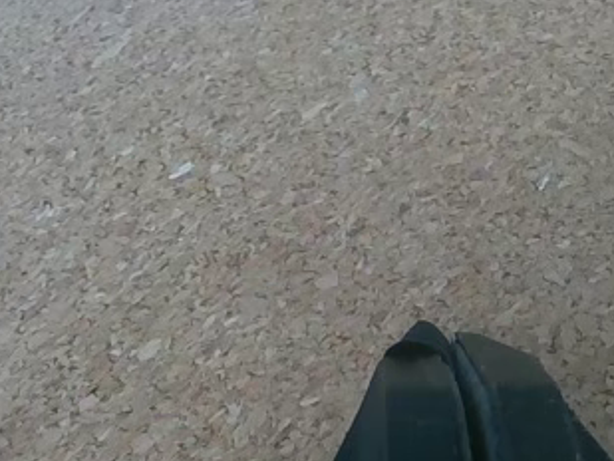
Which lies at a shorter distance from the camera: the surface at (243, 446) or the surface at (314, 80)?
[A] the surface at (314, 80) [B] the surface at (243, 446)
[B]
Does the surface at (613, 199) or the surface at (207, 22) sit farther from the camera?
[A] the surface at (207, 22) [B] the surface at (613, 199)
[A]
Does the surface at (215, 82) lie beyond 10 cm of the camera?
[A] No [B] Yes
[B]
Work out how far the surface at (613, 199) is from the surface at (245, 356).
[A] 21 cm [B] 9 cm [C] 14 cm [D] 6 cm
[D]
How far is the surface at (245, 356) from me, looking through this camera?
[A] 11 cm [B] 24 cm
[A]
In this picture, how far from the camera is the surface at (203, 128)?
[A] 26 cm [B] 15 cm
[B]
